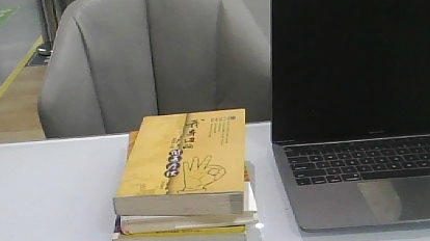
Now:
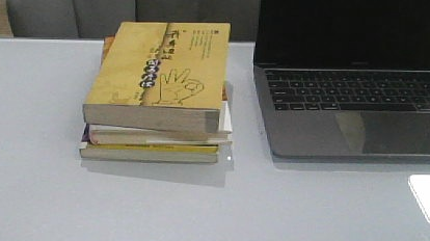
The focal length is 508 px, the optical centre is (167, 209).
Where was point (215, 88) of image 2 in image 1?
[237, 171]
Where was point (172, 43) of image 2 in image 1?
[193, 132]
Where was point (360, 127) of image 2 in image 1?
[385, 195]
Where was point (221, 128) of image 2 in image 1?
[246, 208]
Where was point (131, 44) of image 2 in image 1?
[154, 136]
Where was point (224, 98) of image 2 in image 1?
[247, 178]
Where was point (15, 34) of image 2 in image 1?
[46, 135]
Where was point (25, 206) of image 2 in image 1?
out of view
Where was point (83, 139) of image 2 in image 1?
[115, 230]
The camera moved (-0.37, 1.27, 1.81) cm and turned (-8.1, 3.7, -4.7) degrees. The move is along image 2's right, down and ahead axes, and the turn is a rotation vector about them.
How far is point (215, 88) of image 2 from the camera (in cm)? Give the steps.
In image 1: (237, 171)
Lens distortion: small
Without the rotation = (237, 171) rotated by (8.1, -3.7, 4.7) degrees = (211, 103)
Disparity in y = 103 − 88 = 15 px
Pixels from centre = 103 − 209 = -106 px
Depth = (focal length × move down − pixels from centre × move ahead) / disparity = (508 × 1.27 − (-106) × 1.81) / 15 = (645.16 − (-191.86)) / 15 = 837.02 / 15 = 55.8 cm
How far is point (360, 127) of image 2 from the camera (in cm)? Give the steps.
In image 1: (385, 195)
Lens distortion: small
Without the rotation = (385, 195) rotated by (8.1, -3.7, 4.7) degrees = (353, 140)
Disparity in y = 140 − 127 = 13 px
Pixels from centre = 140 − 209 = -69 px
Depth = (focal length × move down − pixels from centre × move ahead) / disparity = (508 × 1.27 − (-69) × 1.81) / 13 = (645.16 − (-124.89)) / 13 = 770.05 / 13 = 59.2 cm
